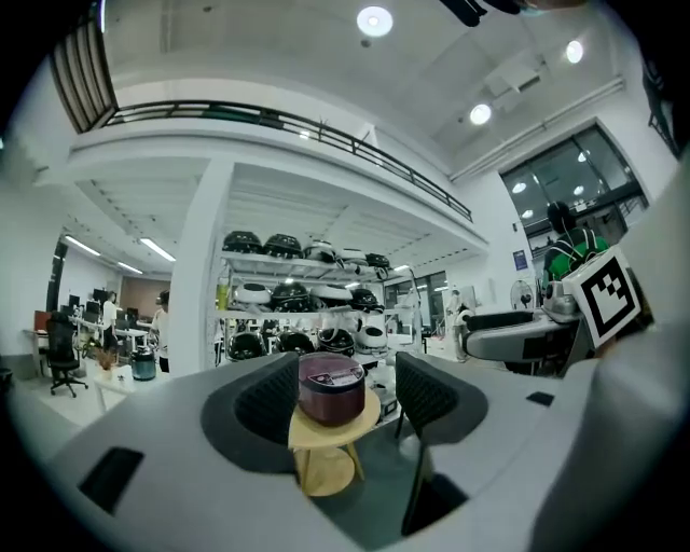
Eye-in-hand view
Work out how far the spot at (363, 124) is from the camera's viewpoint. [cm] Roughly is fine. 302
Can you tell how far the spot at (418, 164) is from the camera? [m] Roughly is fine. 3.40
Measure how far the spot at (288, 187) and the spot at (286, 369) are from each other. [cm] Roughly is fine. 172
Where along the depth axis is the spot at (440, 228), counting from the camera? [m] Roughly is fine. 2.37
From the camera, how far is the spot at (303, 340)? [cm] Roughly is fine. 130
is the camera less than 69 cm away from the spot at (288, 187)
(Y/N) N.
